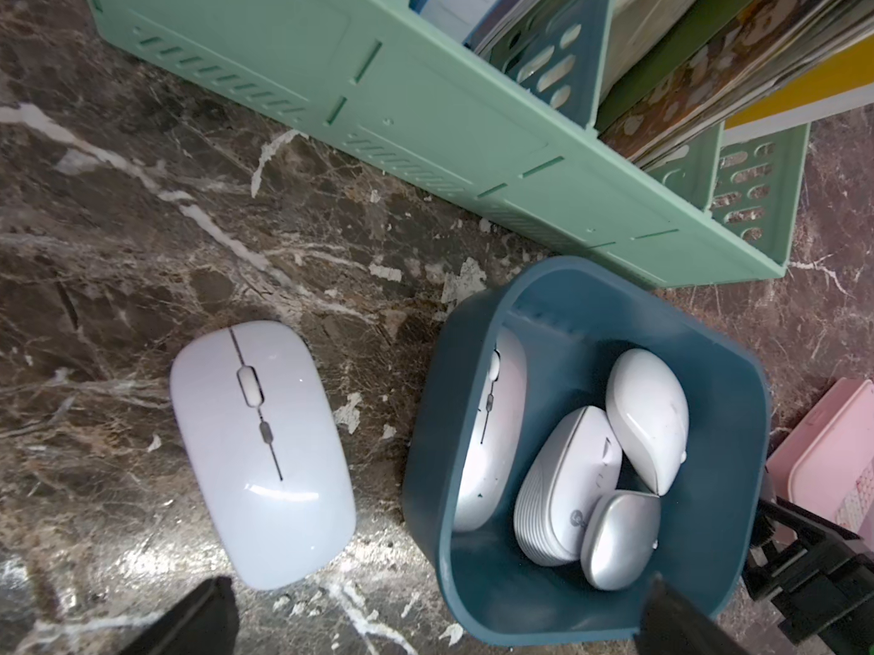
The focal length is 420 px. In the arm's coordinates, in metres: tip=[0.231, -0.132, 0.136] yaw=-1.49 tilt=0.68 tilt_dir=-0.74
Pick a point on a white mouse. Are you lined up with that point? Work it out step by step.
White mouse: pixel (252, 406)
Spot straight below the gripper: (316, 483)
Gap right in the image ≈ -0.024 m
Gap up in the image ≈ 0.032 m
Image right, in the arm's axes = (cos(yaw), sin(yaw)) = (cos(-1.49), sin(-1.49)) = (0.081, -0.997)
Image up, in the arm's axes = (-sin(yaw), cos(yaw)) = (0.997, 0.081)
Move = gap right * image right + gap up * image up = -0.024 * (0.081, -0.997) + 0.032 * (0.997, 0.081) = (0.030, 0.027) m
Goal = tip + move = (0.231, -0.132) + (0.030, 0.027) = (0.261, -0.105) m
Distance to move = sqrt(0.030^2 + 0.027^2) = 0.040 m
Lined up (within 0.02 m)? 0.040 >= 0.02, so no
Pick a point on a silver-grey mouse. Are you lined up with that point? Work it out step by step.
Silver-grey mouse: pixel (622, 527)
Spot straight below the gripper: (316, 483)
Gap right in the image ≈ 0.170 m
Gap up in the image ≈ -0.044 m
Image right, in the arm's axes = (cos(yaw), sin(yaw)) = (cos(-1.49), sin(-1.49)) = (0.081, -0.997)
Image up, in the arm's axes = (-sin(yaw), cos(yaw)) = (0.997, 0.081)
Move = gap right * image right + gap up * image up = 0.170 * (0.081, -0.997) + (-0.044) * (0.997, 0.081) = (-0.030, -0.173) m
Goal = tip + move = (0.231, -0.132) + (-0.030, -0.173) = (0.201, -0.305) m
Distance to move = sqrt((-0.030)^2 + (-0.173)^2) = 0.176 m
Lined up (within 0.02 m)? 0.176 >= 0.02, so no
